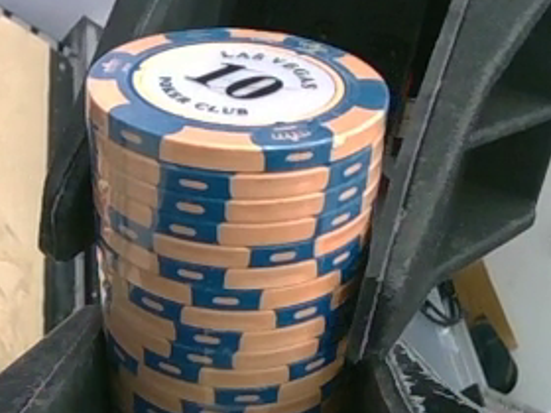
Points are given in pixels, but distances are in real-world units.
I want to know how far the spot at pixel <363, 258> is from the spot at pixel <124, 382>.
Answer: Somewhere around 1.5 inches.
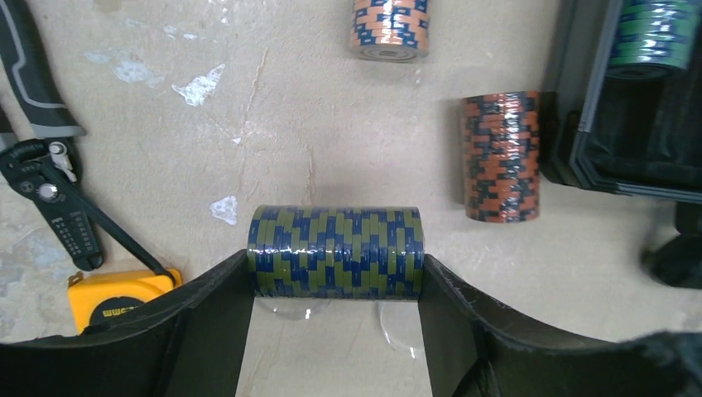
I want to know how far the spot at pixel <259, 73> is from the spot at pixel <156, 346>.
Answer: Somewhere around 6.5 inches.
